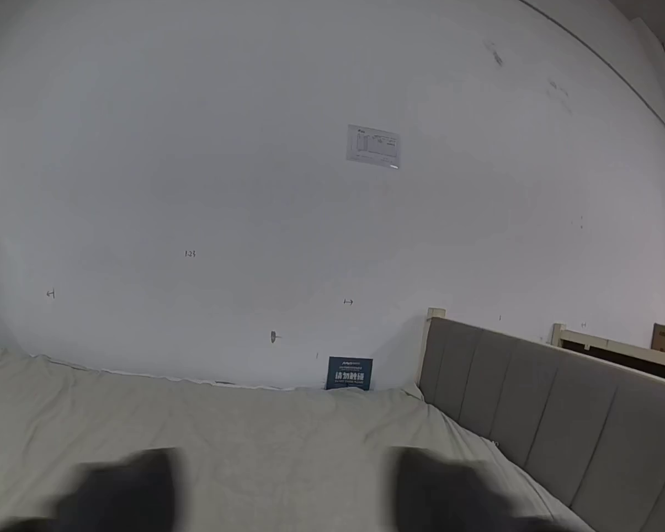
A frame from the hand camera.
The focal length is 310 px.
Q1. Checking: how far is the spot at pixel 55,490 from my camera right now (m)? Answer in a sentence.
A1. Along the camera's viewing axis, the spot at pixel 55,490 is 0.273 m out.

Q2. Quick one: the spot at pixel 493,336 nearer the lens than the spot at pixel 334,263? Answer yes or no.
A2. Yes

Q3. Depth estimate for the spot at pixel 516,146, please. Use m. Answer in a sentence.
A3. The image puts the spot at pixel 516,146 at a depth of 1.410 m.

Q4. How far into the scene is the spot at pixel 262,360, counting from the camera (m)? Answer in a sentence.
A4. From the lens, the spot at pixel 262,360 is about 1.117 m away.

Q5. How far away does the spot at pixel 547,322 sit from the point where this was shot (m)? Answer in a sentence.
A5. The spot at pixel 547,322 has a depth from the camera of 1.407 m.

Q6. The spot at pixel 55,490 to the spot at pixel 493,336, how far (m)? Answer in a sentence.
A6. A string stretched from the spot at pixel 55,490 to the spot at pixel 493,336 would measure 1.040 m.

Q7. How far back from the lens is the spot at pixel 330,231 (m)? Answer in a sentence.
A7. Looking through the camera, the spot at pixel 330,231 is about 1.196 m away.

